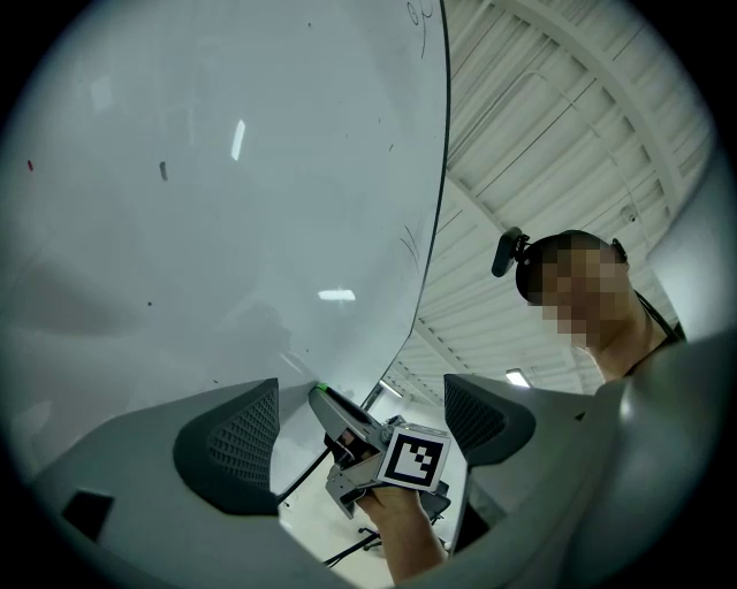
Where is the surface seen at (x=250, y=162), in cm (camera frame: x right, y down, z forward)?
(-7.0, -7.9, 7.7)

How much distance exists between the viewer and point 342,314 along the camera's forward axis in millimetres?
237

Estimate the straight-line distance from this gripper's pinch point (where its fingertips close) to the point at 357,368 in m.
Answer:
0.31

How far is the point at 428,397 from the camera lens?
4379 millimetres

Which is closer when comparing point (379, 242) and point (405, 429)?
point (405, 429)

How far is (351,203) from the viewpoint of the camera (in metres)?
0.17

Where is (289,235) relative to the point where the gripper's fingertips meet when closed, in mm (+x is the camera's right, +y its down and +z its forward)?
(-69, -99, 14)

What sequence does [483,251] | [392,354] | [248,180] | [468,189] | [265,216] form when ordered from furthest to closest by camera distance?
[483,251], [468,189], [392,354], [265,216], [248,180]

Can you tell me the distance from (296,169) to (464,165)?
1.72m

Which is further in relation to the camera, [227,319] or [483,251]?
[483,251]

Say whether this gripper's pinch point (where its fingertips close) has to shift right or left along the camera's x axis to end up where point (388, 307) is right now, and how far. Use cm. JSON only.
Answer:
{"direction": "right", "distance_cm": 3.9}

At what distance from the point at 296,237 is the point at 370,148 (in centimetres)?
12.4

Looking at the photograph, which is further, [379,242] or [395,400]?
[395,400]

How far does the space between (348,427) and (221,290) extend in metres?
0.20

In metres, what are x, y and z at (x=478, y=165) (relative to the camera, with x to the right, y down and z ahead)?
(0.921, -1.082, 1.111)

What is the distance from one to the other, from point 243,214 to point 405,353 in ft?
13.71

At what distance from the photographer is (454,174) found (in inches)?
50.52

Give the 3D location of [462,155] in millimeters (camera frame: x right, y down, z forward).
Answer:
(798, -1176, 1138)

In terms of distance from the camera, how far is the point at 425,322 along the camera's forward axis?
9.271 feet

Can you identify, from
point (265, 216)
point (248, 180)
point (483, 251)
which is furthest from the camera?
point (483, 251)

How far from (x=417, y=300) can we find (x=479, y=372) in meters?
3.11

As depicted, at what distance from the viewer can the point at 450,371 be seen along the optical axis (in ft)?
9.65

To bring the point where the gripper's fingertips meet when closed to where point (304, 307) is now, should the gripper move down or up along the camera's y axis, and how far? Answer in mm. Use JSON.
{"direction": "up", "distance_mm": 39}

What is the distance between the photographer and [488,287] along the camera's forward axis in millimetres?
1757

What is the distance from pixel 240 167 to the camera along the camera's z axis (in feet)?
0.24

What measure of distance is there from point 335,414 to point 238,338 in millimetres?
151

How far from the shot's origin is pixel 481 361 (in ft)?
8.33
